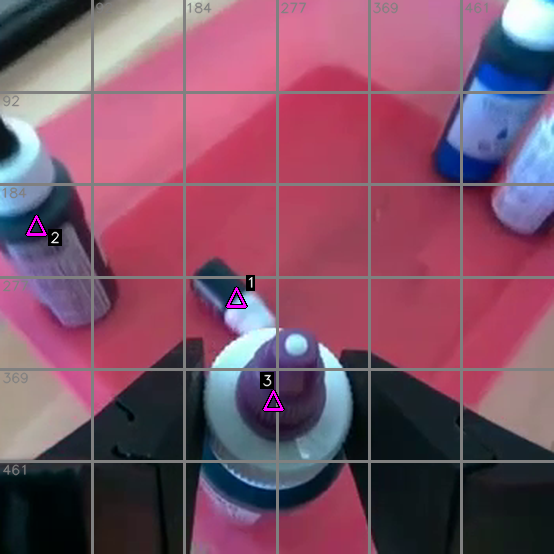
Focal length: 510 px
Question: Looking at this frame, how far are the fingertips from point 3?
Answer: 2.7 centimetres.

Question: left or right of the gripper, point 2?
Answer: Left.

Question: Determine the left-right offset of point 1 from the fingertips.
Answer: 0.9 centimetres left.

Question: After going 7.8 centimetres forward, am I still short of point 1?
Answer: Yes.

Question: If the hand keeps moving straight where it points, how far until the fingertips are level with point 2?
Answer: 6.8 centimetres.

